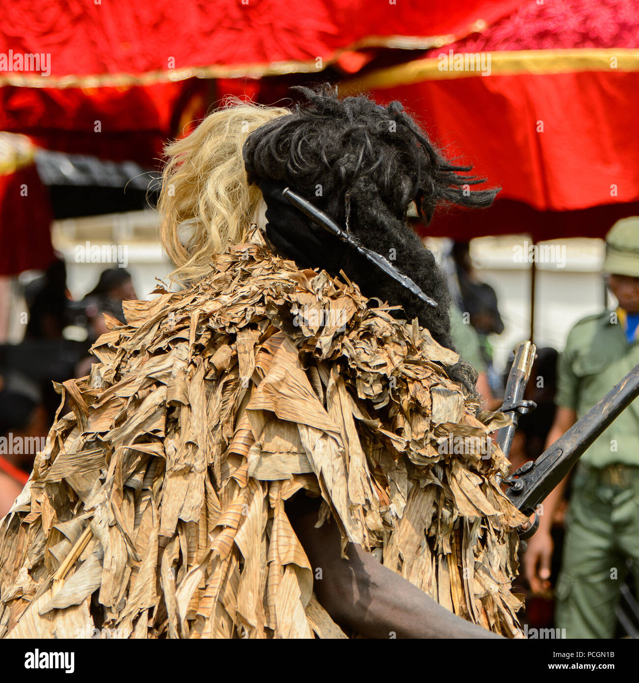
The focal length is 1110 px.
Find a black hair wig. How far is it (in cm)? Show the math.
Position in the image: (368, 192)
Opposite edges: (297, 88), (475, 381)
Apparent size = √((475 - 297)² + (381 - 88)²) = 343 px
Actual size ≈ 41.2 cm
Depth = focal length · actual size / apparent size = 1110 · 41.2 / 343 = 133.3 cm
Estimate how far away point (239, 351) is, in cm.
118.4
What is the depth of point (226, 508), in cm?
114.5
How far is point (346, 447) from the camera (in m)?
1.169
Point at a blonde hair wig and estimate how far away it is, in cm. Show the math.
Position in the image: (210, 188)
Opposite edges: (178, 280), (240, 101)
Apparent size = √((240 - 178)² + (280 - 101)²) = 189 px
Actual size ≈ 25.1 cm
Depth = focal length · actual size / apparent size = 1110 · 25.1 / 189 = 147.4 cm
